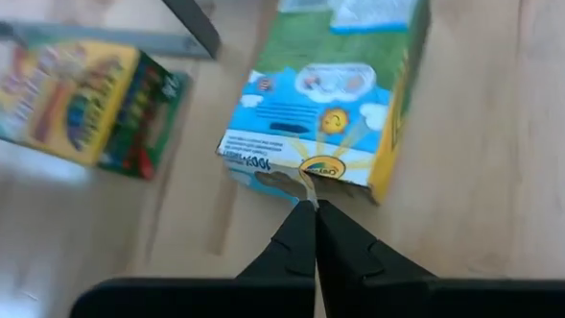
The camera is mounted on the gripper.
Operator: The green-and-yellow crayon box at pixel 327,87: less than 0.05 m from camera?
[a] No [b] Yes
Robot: a
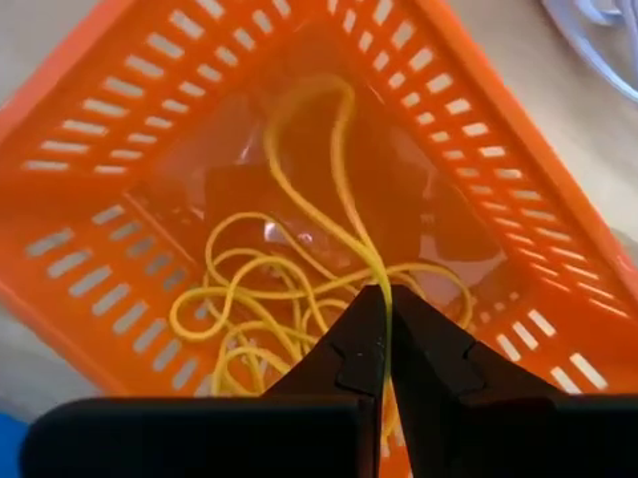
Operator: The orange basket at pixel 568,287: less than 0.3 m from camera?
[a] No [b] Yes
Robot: b
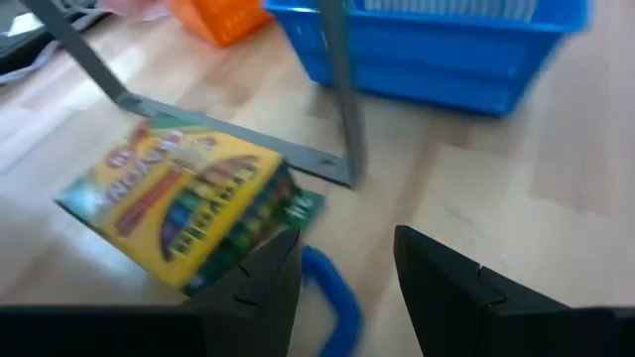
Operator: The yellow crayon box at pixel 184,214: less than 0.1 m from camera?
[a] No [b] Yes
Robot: a
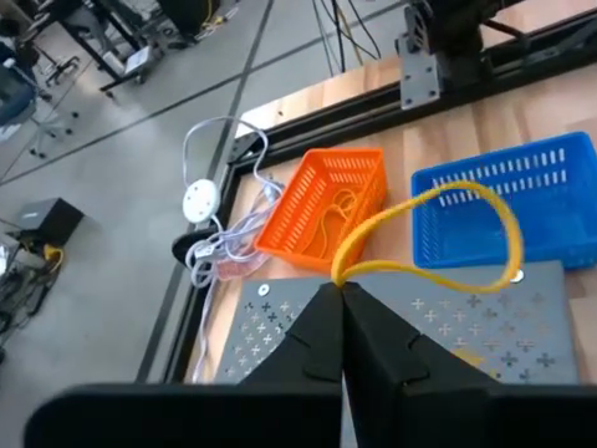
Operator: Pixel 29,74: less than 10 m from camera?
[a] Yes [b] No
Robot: a
